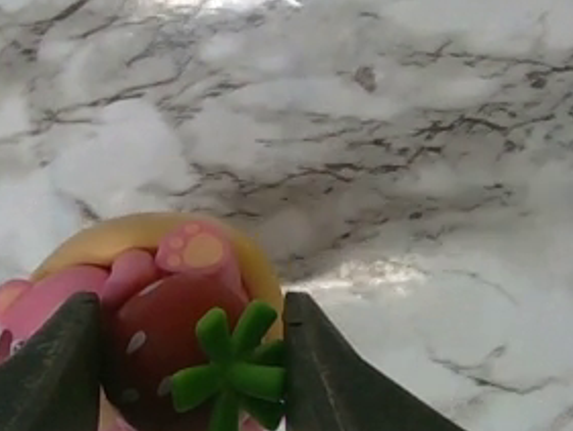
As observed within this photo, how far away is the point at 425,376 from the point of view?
22.5 centimetres

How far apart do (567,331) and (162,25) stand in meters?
0.135

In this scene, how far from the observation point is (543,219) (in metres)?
0.207

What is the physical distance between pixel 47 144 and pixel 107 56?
1.32 inches

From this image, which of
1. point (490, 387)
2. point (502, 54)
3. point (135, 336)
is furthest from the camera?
point (490, 387)

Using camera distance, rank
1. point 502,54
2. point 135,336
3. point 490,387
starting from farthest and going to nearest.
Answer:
point 490,387 > point 502,54 > point 135,336

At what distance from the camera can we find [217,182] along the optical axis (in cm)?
22.6

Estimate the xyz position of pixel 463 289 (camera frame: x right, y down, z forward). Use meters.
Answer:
(0.047, 0.019, 0.216)

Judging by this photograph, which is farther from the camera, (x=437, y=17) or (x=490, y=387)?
(x=490, y=387)

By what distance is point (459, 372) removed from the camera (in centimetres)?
22.3

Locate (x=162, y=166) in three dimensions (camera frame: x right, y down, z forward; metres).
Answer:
(-0.036, -0.014, 0.228)

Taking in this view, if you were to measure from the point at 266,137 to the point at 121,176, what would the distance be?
4.6 cm

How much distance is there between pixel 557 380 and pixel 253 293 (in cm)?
10.3

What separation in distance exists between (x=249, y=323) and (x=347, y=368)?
39 millimetres

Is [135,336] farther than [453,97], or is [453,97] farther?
[453,97]

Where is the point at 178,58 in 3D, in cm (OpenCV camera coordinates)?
(-3.0, -4.3, 21.9)

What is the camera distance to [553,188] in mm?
205

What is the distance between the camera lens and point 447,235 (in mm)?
214

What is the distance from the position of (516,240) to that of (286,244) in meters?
0.061

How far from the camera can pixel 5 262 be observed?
0.819ft

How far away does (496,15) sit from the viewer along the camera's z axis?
0.197 meters

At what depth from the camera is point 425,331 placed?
0.222 metres
